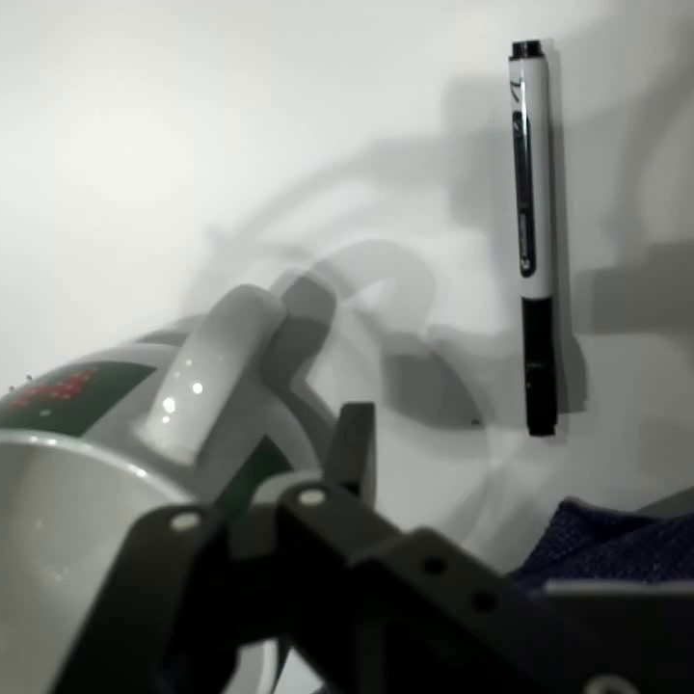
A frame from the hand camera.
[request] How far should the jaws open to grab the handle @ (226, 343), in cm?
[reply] 1.7 cm
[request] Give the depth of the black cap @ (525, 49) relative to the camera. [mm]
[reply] 205 mm
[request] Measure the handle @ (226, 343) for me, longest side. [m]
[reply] 0.052 m
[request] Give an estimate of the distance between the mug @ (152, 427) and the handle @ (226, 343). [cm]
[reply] 2.8 cm
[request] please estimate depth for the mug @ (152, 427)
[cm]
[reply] 17.8 cm
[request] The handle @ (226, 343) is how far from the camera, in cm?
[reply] 18.1 cm
